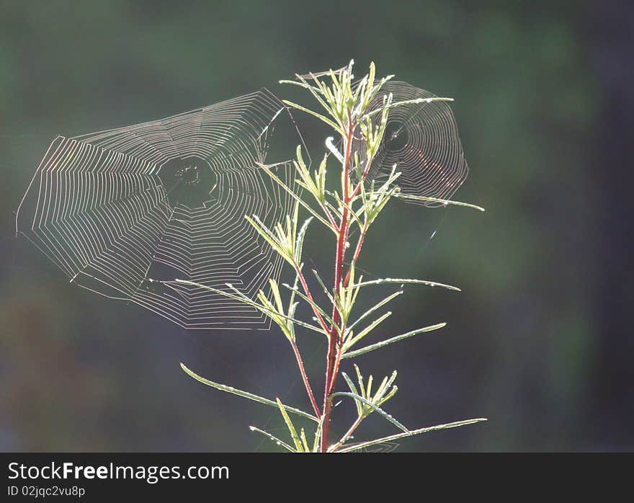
(1) Is the red plant stem seen at x=337, y=285 less than 80 cm out from the lens?
Solution: yes
(2) Please report the distance between the lens and the narrow pointed leaf seen at x=408, y=434. Measure in centimetres.
Solution: 36.5 cm
(3) What is the depth value of the green leaf seen at x=246, y=300, in centimetres?
Solution: 39.1 cm
(4) Is the tall plant less than 30 cm away from where the picture was taken?
Solution: no
(5) how far between the narrow pointed leaf seen at x=408, y=434 and the red plant stem seen at x=337, y=285
Measure in centimetres.
Solution: 6.7 cm
